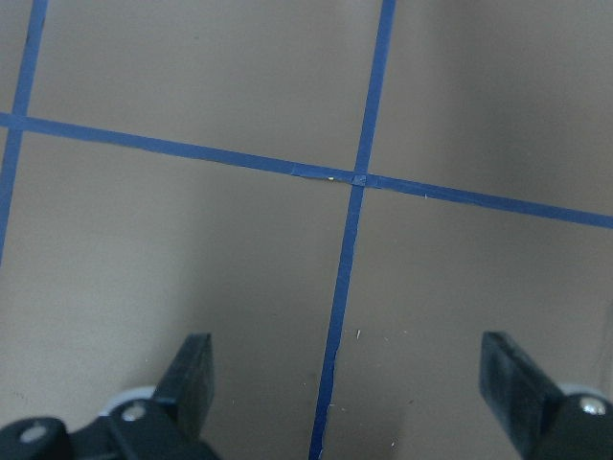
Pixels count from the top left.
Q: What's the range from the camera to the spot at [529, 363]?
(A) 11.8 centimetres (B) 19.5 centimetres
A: A
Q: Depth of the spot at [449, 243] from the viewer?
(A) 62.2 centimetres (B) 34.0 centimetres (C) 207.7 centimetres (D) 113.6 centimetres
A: B
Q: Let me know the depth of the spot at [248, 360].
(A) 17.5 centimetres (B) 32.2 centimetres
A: B
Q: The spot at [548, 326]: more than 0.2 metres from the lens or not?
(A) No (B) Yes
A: B
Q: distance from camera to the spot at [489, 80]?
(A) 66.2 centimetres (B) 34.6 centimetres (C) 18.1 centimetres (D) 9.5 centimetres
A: B
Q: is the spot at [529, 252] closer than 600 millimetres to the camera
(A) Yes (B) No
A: A
